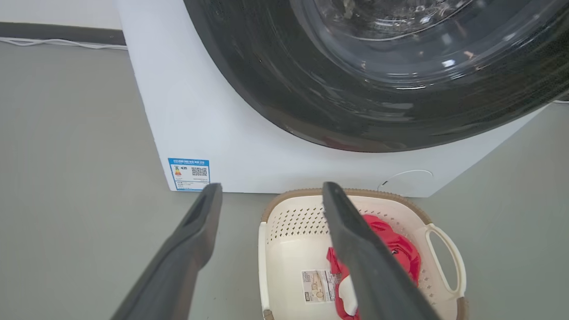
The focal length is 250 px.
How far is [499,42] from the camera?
0.920ft

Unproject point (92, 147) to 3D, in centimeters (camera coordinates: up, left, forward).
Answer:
(2.7, 43.3, 53.6)

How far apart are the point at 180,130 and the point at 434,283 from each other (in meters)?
0.460

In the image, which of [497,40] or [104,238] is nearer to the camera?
[497,40]

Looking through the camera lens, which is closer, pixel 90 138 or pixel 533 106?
pixel 533 106

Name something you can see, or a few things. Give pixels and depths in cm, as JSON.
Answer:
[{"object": "basket", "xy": [282, 243], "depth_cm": 49.2}]

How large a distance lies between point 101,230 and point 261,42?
1.471 feet

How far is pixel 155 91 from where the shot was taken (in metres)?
0.308

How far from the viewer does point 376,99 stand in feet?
1.058

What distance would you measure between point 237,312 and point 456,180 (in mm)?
640

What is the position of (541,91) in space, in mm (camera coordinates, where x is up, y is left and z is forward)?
(81, -307, 289)

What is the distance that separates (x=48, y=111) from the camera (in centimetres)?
56.7

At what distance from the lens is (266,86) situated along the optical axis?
11.21 inches

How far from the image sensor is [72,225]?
17.32 inches

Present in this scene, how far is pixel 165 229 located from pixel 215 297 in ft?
0.513

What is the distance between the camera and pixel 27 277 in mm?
379

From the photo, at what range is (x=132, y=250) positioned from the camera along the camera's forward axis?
0.439 m

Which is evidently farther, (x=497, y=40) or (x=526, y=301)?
(x=526, y=301)
